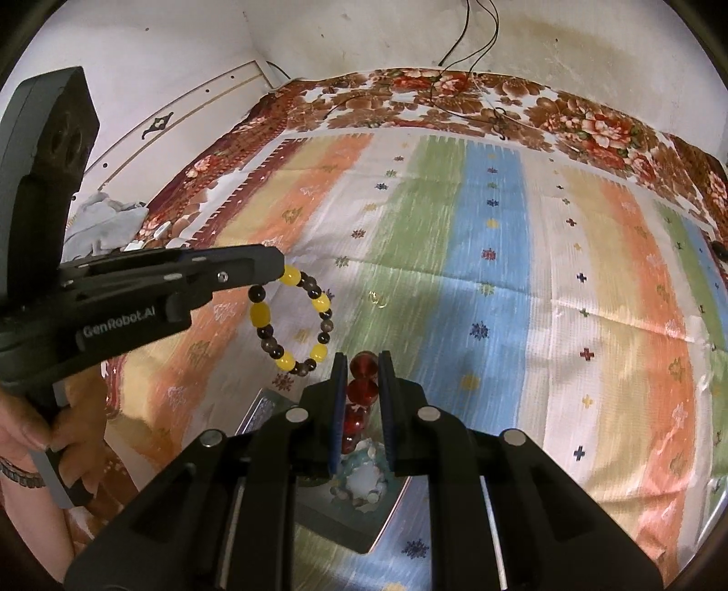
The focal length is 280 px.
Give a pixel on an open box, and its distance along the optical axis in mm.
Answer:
(359, 528), 188 mm

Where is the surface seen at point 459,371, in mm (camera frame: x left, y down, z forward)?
(-98, 78, 267)

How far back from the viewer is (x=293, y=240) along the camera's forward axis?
42.0 cm

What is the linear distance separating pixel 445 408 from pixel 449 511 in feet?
0.729

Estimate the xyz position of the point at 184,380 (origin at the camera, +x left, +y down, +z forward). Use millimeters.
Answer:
(232, 111, 296)

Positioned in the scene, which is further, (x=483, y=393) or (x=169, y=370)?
(x=169, y=370)

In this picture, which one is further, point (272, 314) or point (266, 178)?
point (266, 178)

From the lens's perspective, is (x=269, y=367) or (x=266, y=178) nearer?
(x=269, y=367)

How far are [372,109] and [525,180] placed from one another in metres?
0.508

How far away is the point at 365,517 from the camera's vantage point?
194 mm

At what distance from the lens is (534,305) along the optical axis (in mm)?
291

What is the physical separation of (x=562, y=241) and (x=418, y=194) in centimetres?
24.5

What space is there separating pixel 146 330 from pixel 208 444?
0.038 m

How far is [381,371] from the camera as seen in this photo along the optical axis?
10.8cm

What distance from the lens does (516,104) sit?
0.608m

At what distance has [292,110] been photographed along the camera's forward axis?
2.599 ft

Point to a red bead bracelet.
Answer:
(363, 390)

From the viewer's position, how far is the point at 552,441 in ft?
0.654

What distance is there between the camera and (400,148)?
0.540 meters
